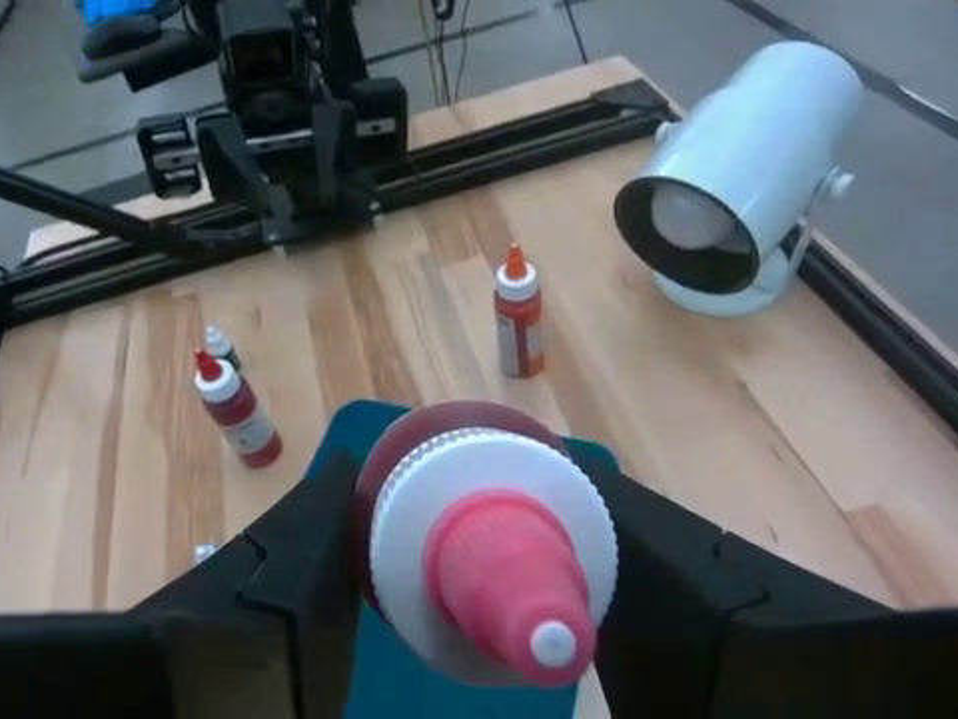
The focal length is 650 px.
To center on the red-capped bottle @ (224, 388), the arm must translate left.
The camera sees the red-capped bottle @ (224, 388) at a depth of 443 mm.
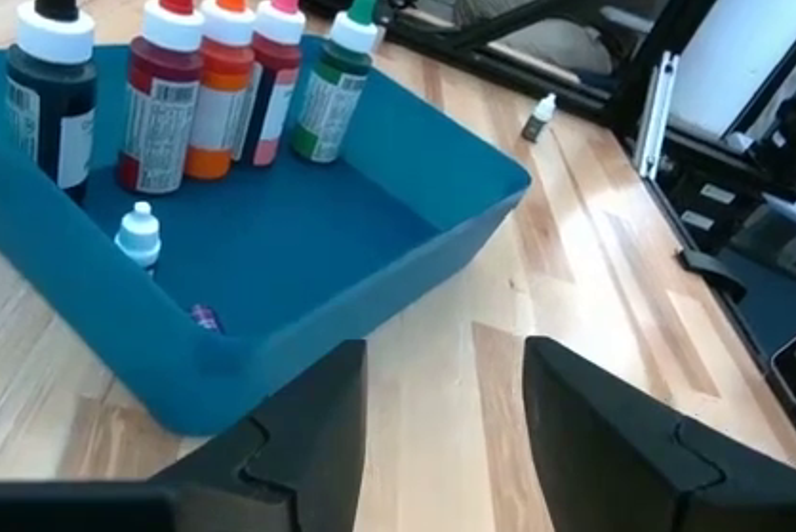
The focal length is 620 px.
To center on the cap @ (138, 237), the arm must translate left.
The camera sees the tray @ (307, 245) at a depth of 357 mm.
